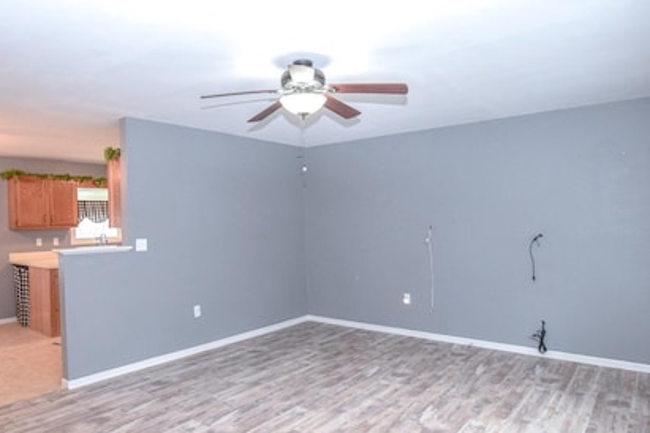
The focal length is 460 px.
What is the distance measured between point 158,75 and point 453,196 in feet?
11.7

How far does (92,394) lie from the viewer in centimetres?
376

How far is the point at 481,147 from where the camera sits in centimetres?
525

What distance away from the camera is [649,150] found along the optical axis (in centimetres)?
448

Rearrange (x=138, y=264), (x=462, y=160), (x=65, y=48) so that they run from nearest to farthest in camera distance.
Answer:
(x=65, y=48), (x=138, y=264), (x=462, y=160)

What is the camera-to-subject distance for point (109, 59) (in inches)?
110

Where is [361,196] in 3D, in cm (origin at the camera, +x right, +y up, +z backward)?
(45, 25, -609)

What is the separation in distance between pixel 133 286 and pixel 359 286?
9.57 ft

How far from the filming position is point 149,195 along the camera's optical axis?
454cm

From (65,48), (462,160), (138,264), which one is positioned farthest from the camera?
(462,160)

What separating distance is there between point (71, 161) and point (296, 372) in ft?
18.0

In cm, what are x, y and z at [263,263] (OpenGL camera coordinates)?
(-82, -61, -588)

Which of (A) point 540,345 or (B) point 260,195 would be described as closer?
(A) point 540,345

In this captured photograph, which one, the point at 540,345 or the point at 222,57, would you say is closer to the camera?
the point at 222,57

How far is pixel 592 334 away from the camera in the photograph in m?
4.73

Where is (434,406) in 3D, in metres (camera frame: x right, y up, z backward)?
(0.83, -1.49, -3.64)

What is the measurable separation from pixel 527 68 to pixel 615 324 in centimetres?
274

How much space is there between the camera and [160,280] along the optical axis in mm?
4645

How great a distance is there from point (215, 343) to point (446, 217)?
3.05 meters

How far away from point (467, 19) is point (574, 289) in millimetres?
3377

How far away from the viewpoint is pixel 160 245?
15.3ft

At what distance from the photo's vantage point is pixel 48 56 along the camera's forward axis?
270 cm

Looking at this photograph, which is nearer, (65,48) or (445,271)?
(65,48)
